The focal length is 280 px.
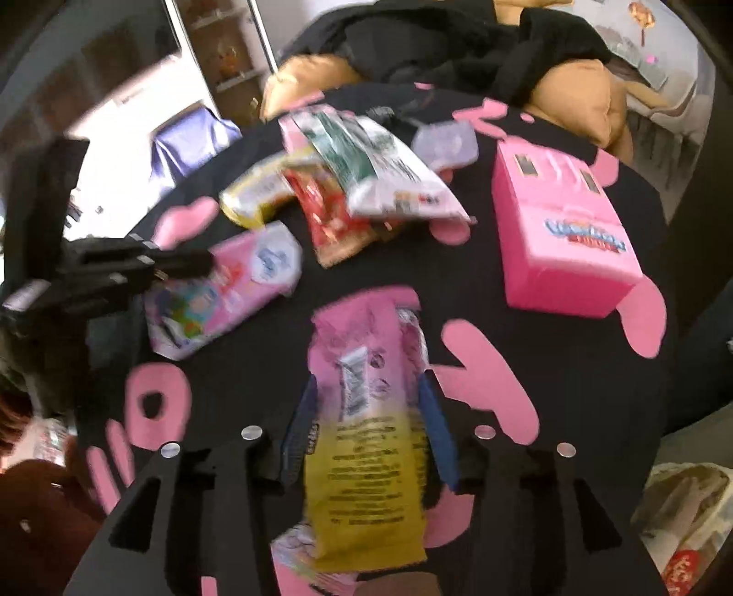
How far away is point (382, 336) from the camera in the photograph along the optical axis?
0.127 metres

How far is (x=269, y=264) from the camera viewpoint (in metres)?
0.168

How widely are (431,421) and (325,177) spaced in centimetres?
16.6

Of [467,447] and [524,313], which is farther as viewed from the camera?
[524,313]

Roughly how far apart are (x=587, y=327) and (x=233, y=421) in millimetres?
201

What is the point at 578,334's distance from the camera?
0.125 metres

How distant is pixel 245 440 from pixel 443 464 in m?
0.058

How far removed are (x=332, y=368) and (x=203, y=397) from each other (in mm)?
81

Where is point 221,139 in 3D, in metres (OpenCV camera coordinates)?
(-0.827, -0.960, 1.246)

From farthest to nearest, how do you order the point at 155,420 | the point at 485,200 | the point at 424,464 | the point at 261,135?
the point at 261,135 → the point at 485,200 → the point at 155,420 → the point at 424,464

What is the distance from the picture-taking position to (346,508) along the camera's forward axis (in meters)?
0.085

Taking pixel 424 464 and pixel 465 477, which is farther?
pixel 424 464

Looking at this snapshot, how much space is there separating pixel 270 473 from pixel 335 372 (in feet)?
0.215

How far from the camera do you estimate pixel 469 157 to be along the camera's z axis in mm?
180

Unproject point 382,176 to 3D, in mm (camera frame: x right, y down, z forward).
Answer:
(8, -70, 140)

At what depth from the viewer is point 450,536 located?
8.8 cm

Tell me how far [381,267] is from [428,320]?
0.144ft

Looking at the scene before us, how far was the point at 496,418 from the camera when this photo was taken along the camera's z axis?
0.113 metres

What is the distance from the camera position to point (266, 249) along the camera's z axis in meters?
0.172

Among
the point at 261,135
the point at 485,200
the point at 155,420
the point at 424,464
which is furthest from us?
the point at 261,135

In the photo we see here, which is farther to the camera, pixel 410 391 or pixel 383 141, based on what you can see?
pixel 383 141

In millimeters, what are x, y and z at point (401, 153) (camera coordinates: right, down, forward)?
(25, -110, 179)

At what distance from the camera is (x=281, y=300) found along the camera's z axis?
0.533ft
